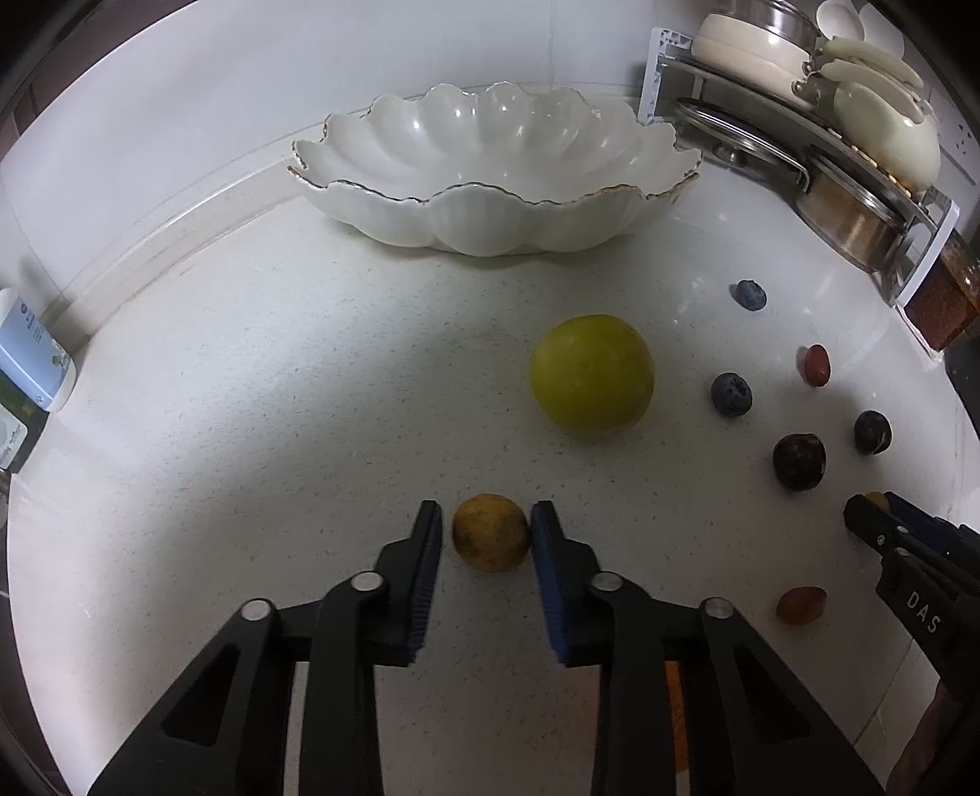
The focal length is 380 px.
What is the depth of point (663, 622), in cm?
6.6
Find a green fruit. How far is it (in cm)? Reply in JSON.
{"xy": [591, 372], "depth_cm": 12.3}
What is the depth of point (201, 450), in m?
0.154
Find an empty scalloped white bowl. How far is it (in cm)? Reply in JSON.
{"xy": [490, 209], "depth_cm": 14.1}
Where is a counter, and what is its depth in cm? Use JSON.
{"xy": [276, 398], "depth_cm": 16.8}
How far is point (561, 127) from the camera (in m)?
0.271
